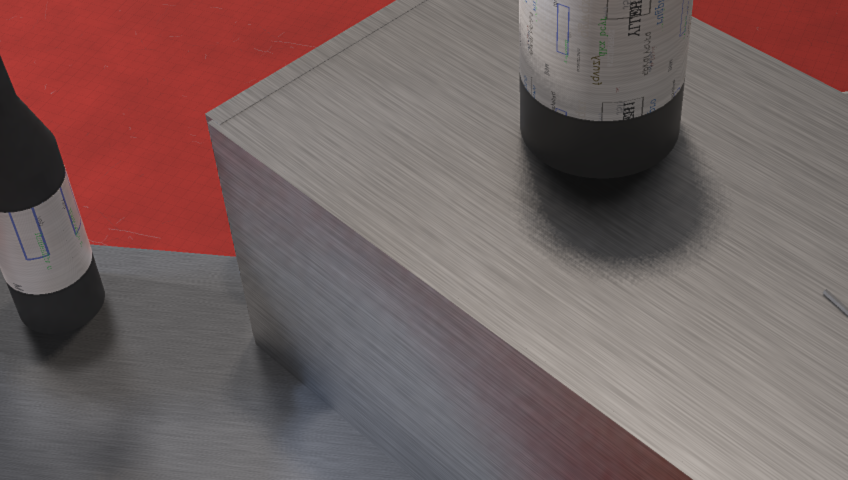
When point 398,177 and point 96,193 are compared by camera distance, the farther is point 96,193.
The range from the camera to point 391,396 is seventy-nine centimetres.
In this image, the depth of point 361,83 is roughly eighty centimetres.
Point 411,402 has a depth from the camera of seventy-eight centimetres.
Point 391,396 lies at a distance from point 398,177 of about fourteen centimetres.
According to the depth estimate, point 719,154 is seventy-four centimetres from the camera.
